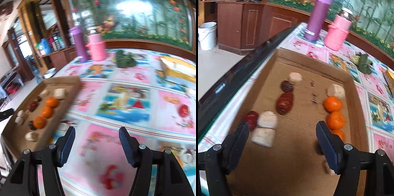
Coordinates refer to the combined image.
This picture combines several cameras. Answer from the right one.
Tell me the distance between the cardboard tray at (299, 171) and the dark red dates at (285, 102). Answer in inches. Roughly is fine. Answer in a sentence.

Measured point to point, the cardboard tray at (299, 171) and the dark red dates at (285, 102) are 4 in apart.

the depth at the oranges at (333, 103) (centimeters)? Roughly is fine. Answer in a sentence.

From the viewpoint of this photo, the oranges at (333, 103) is 22 cm away.

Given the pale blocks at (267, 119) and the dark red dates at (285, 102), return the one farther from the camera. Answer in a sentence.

Measured from the camera, the farther of the pale blocks at (267, 119) and the dark red dates at (285, 102) is the dark red dates.

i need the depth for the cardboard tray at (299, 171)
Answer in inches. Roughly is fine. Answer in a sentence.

The cardboard tray at (299, 171) is at a depth of 6 in.

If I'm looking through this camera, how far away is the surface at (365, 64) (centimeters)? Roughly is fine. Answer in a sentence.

The camera sees the surface at (365, 64) at a depth of 41 cm.

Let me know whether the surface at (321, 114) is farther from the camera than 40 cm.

nope

